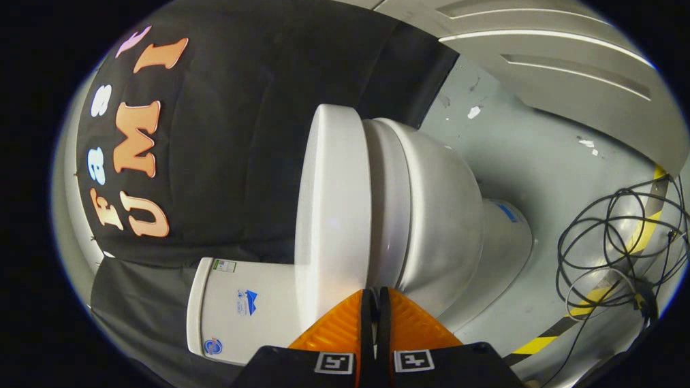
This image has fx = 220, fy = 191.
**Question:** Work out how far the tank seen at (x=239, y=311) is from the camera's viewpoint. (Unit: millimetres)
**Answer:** about 425 mm

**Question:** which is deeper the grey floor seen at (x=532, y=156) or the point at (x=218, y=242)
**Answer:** the point at (x=218, y=242)

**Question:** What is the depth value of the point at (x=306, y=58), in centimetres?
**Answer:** about 71.3 cm

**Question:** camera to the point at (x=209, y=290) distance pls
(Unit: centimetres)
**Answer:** about 45.0 cm

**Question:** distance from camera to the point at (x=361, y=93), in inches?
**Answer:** about 33.3 in

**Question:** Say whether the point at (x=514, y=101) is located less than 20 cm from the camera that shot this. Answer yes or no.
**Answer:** no

